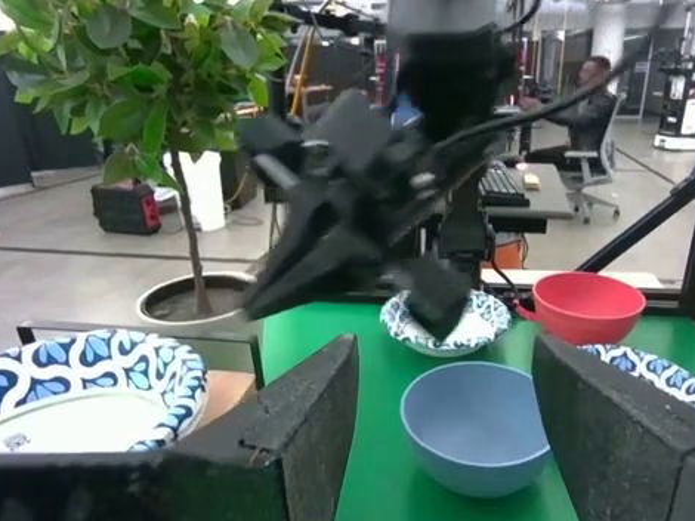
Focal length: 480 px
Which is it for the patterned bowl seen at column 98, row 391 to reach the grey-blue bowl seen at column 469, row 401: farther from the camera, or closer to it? farther
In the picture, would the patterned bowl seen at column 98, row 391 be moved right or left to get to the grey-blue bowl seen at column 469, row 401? right
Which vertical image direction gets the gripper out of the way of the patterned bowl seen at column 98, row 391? up
